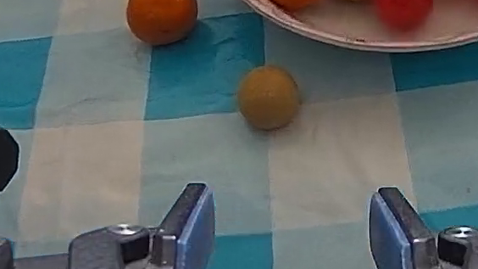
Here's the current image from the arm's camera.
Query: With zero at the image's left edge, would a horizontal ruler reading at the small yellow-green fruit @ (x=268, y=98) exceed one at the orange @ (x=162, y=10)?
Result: Yes.
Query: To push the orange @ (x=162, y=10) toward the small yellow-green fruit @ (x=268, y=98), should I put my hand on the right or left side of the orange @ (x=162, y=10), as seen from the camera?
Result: Left.
